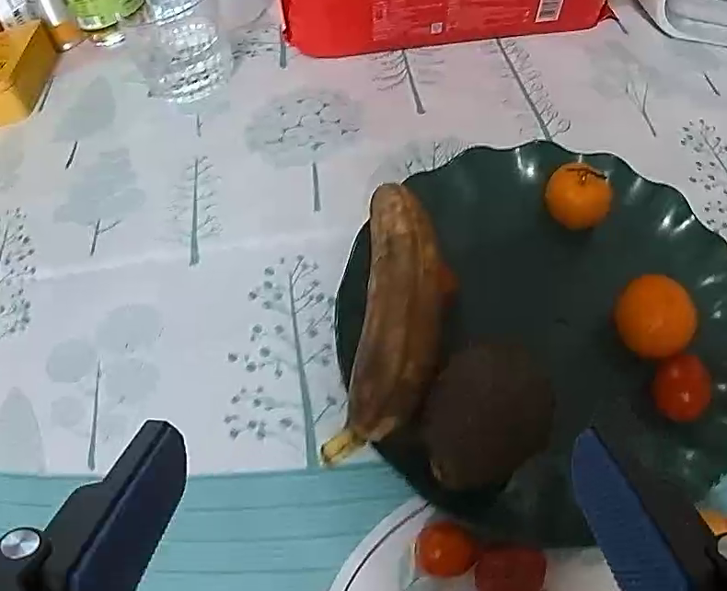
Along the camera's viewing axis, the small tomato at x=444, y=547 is 23.6cm out.
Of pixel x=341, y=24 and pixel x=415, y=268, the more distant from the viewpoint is pixel x=341, y=24.
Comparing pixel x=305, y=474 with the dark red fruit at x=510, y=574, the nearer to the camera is the dark red fruit at x=510, y=574.
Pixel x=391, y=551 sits 25.8cm from the camera.
